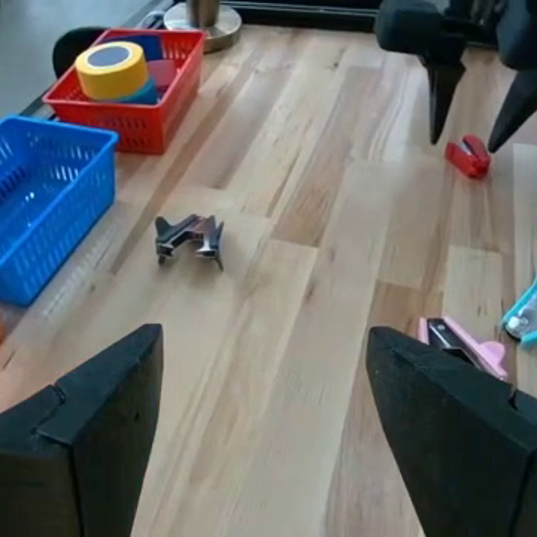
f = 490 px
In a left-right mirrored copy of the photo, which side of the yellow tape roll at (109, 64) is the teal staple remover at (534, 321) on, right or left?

Left.

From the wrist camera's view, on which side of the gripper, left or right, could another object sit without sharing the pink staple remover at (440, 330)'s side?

Left.

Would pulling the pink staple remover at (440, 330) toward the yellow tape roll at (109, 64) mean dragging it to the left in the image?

Yes.

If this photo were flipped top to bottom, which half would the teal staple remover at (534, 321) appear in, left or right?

Right.

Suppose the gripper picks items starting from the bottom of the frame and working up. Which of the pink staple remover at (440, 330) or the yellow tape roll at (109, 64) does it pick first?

The pink staple remover.

